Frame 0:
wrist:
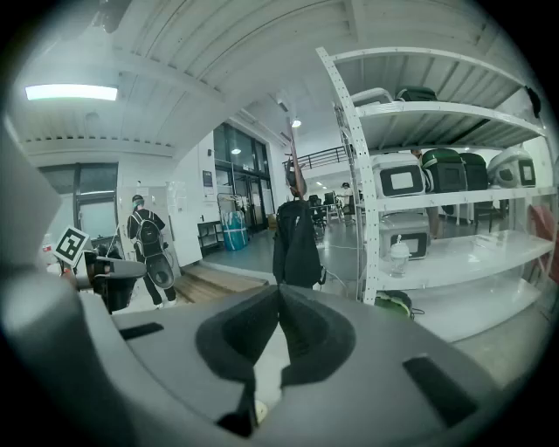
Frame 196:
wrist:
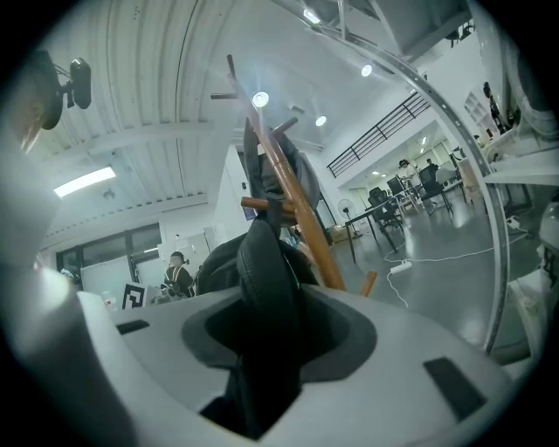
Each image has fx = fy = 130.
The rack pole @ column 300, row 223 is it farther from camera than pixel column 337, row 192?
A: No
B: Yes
A
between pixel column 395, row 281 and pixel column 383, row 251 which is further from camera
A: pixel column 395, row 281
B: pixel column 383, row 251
B
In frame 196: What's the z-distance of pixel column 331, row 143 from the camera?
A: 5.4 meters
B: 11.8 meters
A
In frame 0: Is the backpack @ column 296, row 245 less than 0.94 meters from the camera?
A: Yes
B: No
A
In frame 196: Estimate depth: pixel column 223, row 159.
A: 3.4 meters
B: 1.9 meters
B
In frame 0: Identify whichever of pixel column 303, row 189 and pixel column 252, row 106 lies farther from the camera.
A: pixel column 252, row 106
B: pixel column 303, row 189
A
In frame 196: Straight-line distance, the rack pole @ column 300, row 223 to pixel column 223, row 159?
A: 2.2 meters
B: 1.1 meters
A
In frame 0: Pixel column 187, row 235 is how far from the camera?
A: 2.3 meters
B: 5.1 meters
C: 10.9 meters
A
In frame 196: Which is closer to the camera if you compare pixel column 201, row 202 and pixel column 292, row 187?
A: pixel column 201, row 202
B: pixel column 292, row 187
B
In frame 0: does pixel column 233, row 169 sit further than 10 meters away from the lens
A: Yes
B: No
B
